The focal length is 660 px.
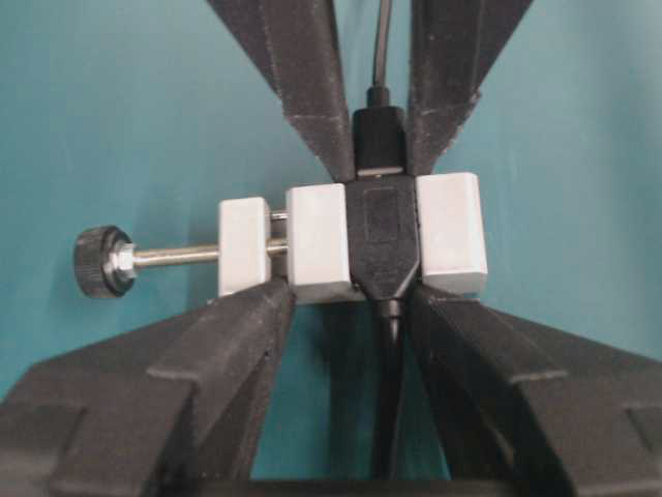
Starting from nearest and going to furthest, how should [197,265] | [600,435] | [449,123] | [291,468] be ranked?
[600,435]
[449,123]
[291,468]
[197,265]

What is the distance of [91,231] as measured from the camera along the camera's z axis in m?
0.165

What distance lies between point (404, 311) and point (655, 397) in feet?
0.296

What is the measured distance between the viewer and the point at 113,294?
16.5 centimetres

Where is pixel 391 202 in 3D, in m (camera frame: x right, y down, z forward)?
(0.017, -0.010, 0.156)

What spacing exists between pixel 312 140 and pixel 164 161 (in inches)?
2.85

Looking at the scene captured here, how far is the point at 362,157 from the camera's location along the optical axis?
0.538 feet

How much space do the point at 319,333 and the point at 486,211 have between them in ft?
0.183

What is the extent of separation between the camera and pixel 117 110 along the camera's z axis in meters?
0.209

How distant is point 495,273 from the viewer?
0.560 ft

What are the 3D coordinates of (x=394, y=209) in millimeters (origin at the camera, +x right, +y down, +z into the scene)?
(18, -8, 155)

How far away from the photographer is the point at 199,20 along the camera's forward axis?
0.220 m

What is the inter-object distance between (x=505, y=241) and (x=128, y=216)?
107mm

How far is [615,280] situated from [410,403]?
61 millimetres

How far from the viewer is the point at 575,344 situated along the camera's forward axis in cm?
9.5

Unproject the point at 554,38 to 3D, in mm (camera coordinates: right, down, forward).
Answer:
(71, -62, 197)

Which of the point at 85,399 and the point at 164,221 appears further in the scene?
the point at 164,221

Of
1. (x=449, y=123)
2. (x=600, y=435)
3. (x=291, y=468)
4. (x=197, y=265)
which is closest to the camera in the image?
(x=600, y=435)

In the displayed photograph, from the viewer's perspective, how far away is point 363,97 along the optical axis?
19.8cm

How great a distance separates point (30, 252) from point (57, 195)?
1.9 centimetres

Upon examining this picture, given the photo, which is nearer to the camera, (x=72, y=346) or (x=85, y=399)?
(x=85, y=399)

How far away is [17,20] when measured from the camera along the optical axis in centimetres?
23.2

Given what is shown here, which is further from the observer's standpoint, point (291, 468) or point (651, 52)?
point (651, 52)
